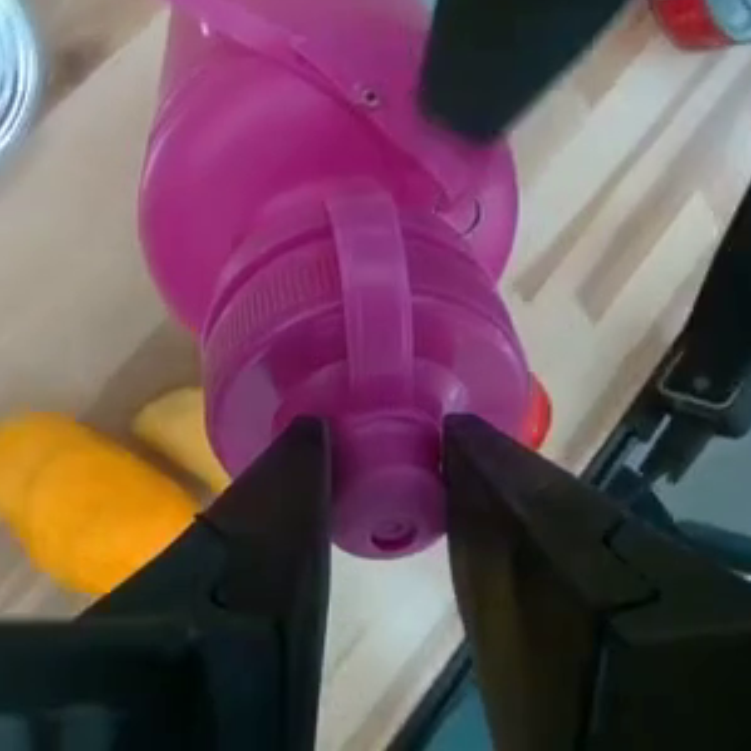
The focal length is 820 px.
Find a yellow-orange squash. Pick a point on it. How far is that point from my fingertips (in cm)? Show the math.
Where the fingertips would meet: pixel (392, 451), depth ~ 11.0 cm
Yellow-orange squash: pixel (91, 506), depth ~ 27.1 cm
Ahead = object depth - fingertip depth = 27.1 - 11.0 = 16.1 cm
Right of the fingertips ~ -8.5 cm
Down from the fingertips ~ 4.7 cm
Straight-line distance = sqrt(ahead**2 + right**2 + down**2) = sqrt(16.1**2 + (-8.5)**2 + 4.7**2) = 18.8 cm
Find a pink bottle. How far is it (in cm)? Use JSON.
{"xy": [325, 212], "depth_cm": 11.7}
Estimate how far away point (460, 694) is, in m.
0.42
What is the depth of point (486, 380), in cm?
11.2
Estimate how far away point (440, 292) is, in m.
0.11
